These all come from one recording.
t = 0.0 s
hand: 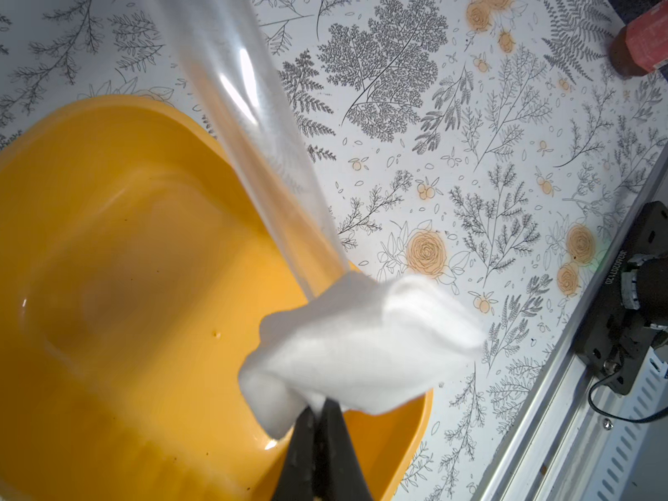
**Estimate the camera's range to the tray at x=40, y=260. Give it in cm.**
It's 15.8 cm away.

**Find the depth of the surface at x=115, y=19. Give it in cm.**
The camera is 19.3 cm from the surface at x=115, y=19.

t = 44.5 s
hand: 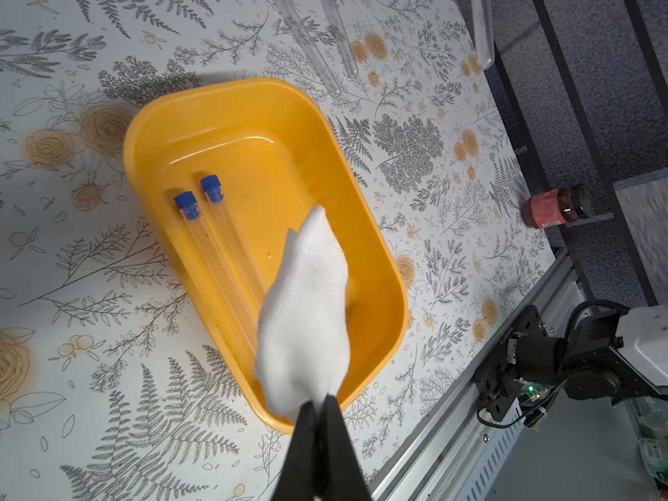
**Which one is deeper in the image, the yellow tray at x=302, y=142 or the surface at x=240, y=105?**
That would be the yellow tray at x=302, y=142.

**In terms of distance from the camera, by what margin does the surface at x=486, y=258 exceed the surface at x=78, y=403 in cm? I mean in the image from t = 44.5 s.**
28.8 cm.

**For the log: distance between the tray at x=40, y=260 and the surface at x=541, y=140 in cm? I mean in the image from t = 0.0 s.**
Roughly 43.3 cm.

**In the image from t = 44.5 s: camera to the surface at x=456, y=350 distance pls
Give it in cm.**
The surface at x=456, y=350 sits about 39.3 cm away.

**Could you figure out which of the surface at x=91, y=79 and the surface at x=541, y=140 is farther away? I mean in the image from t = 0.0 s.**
That would be the surface at x=541, y=140.

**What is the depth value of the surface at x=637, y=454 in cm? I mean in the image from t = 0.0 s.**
30.0 cm from the camera.

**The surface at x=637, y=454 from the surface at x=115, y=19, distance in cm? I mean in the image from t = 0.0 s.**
Looks like 58.4 cm.

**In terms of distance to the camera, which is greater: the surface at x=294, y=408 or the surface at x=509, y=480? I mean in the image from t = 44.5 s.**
I'd go with the surface at x=509, y=480.

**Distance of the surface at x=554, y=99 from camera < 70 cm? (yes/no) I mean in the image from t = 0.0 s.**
Yes

